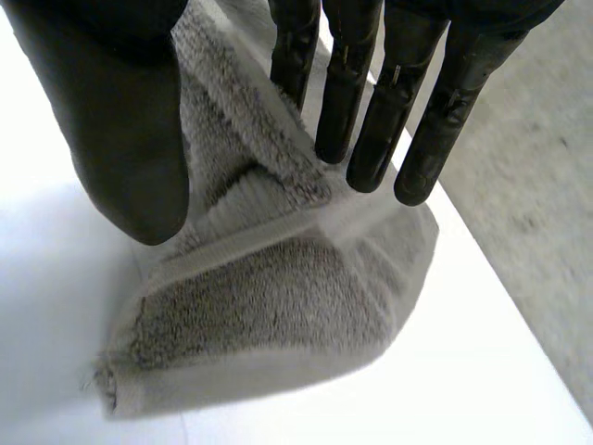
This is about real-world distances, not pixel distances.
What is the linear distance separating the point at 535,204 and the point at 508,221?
41 mm

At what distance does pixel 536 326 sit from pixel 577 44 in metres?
0.389

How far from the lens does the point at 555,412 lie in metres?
0.427

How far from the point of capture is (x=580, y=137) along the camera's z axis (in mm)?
483

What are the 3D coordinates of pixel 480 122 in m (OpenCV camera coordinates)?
(0.290, -0.149, 0.561)

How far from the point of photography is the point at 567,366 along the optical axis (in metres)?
0.490

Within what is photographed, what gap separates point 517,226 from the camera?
52.9 cm

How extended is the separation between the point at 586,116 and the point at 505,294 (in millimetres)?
261

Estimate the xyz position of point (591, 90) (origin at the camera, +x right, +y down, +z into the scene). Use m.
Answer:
(0.393, -0.170, 0.477)

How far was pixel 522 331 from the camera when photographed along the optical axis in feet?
1.582

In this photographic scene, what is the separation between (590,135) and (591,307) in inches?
8.88

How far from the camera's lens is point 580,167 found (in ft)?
1.585

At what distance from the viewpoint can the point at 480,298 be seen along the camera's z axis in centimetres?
45.4

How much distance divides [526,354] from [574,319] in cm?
9.7

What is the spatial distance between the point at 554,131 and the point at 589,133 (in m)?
0.039

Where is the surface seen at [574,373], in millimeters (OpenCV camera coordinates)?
(378, 206, 485)

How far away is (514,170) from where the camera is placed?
53.2 cm

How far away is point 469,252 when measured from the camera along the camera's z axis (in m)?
0.505
